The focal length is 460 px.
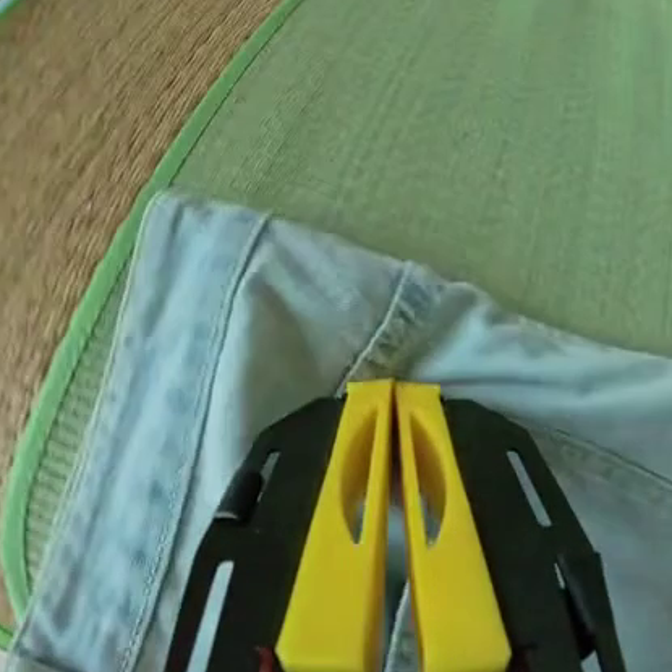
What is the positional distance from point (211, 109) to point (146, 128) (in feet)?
0.139

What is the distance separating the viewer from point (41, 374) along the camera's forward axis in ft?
0.701

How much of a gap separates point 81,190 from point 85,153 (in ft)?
0.096

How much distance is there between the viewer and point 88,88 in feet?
0.897

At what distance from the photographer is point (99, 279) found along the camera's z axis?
22.8 centimetres

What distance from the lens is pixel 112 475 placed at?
0.182 m

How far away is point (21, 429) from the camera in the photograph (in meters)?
0.203

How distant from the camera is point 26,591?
0.568 feet

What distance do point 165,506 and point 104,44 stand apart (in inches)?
12.94

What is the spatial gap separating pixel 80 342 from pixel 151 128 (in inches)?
5.35

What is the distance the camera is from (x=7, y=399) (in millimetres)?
209

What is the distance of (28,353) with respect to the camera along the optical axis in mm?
217

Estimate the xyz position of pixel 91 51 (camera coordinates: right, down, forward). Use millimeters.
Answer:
(-188, -218, 287)

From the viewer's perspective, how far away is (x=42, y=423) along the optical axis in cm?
20.3

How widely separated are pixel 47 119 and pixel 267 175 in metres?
0.180

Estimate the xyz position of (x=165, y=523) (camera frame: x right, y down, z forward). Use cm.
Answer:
(-7.3, 7.6, 17.5)

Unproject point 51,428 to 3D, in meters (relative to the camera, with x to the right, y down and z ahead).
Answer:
(-0.144, 0.041, 0.202)
